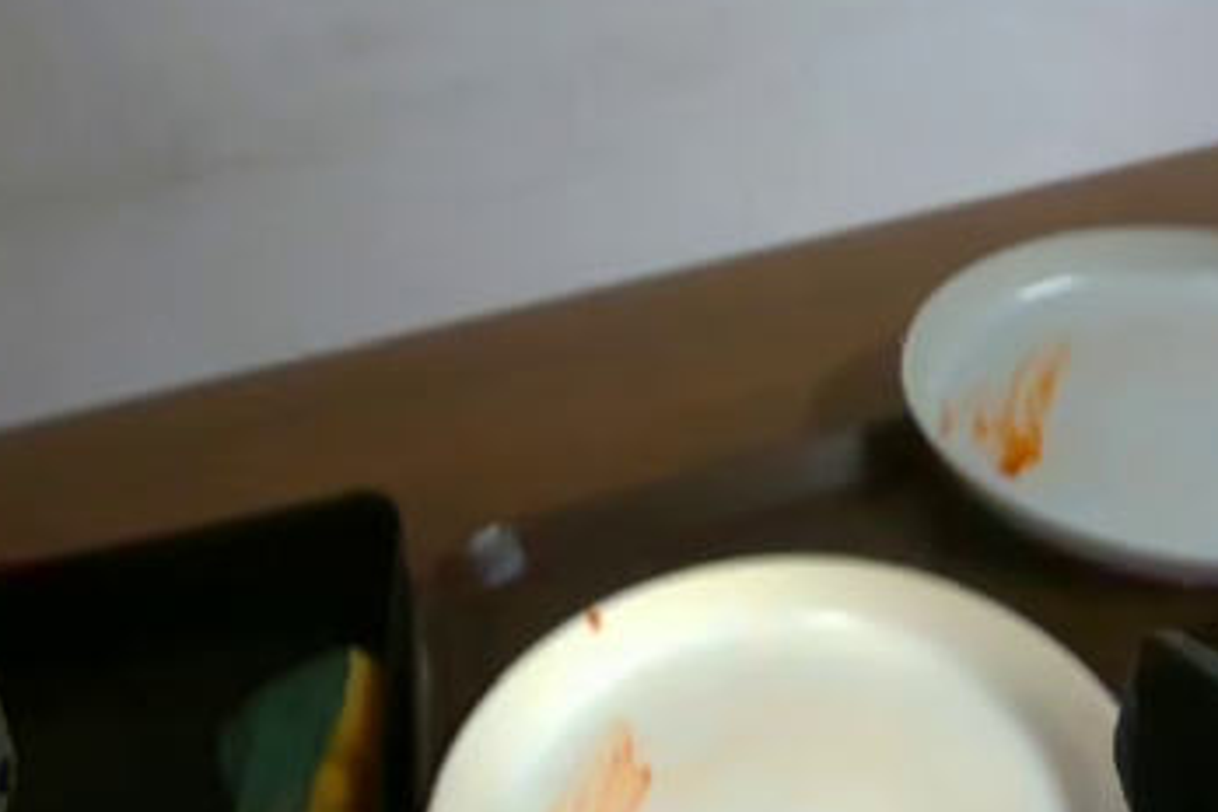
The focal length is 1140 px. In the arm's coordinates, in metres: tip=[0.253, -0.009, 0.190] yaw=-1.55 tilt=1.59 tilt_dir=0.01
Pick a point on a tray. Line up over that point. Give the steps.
Tray: at (852, 495)
Spot straight below the gripper: below the image
Offset right in the image ≈ 0.072 m
Offset up in the image ≈ 0.288 m
Image right, in the arm's axes = (cos(yaw), sin(yaw)) = (cos(-1.55), sin(-1.55)) = (0.021, -1.000)
Image up, in the arm's axes = (-sin(yaw), cos(yaw)) = (1.000, 0.021)
Move = offset right × image right + offset up × image up = 0.072 × (0.021, -1.000) + 0.288 × (1.000, 0.021) = (0.290, -0.066) m
Goal = tip + move = (0.253, -0.009) + (0.290, -0.066) = (0.543, -0.075) m
Length of the move = √(0.290² + (-0.066)²) = 0.297 m
Lined up already (within 0.02 m)? 0.297 ≥ 0.02, so no
